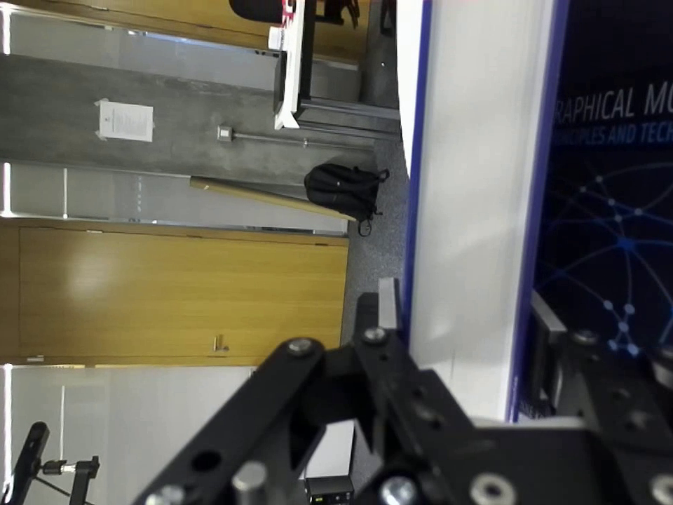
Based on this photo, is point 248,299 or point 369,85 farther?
point 248,299

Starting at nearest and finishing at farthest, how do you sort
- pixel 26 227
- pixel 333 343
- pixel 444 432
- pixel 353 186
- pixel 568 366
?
pixel 444 432 < pixel 568 366 < pixel 353 186 < pixel 26 227 < pixel 333 343

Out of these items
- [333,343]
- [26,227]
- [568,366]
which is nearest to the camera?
[568,366]

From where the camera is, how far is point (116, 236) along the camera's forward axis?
3.44 metres

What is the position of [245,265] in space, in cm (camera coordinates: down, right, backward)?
(9.7, -67.9, -364.9)

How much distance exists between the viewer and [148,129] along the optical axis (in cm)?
306.8

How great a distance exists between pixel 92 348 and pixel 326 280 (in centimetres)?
176.3

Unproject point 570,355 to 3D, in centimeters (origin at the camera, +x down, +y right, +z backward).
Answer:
(2.5, 5.8, -11.6)

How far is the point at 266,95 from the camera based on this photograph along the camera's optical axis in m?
3.14

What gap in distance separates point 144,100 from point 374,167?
1.50 meters

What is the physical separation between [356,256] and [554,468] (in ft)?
11.48

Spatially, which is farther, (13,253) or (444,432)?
(13,253)

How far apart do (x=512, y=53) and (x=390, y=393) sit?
0.321 ft

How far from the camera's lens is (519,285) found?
0.14 m

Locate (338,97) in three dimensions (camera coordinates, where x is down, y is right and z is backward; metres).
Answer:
(-1.168, 0.022, -3.607)

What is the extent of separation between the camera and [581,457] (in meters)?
0.08

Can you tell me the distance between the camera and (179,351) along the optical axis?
3679 mm

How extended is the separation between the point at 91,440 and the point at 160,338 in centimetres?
97.9

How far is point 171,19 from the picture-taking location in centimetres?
323.0

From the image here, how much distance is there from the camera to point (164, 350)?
11.995 ft

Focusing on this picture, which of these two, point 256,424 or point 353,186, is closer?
point 256,424

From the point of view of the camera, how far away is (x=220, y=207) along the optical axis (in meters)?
3.62

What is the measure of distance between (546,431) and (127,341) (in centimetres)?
388.6
